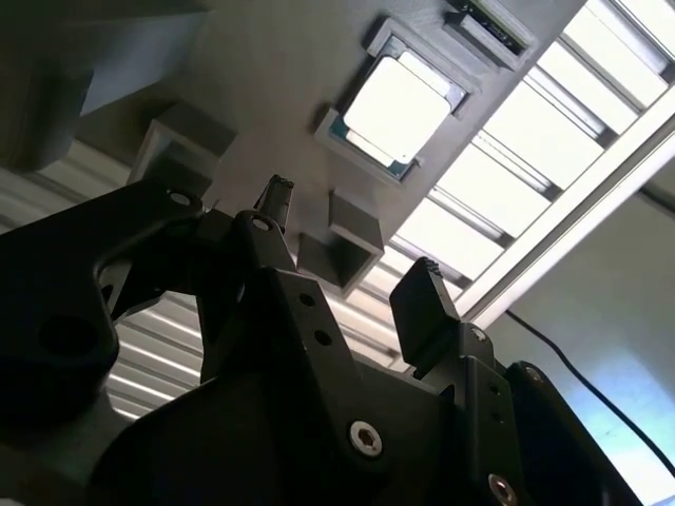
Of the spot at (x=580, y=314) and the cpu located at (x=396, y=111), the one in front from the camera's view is the cpu located at (x=396, y=111).
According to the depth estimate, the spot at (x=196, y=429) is 6.1 centimeters from the camera.
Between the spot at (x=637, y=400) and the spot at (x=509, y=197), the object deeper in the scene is the spot at (x=637, y=400).
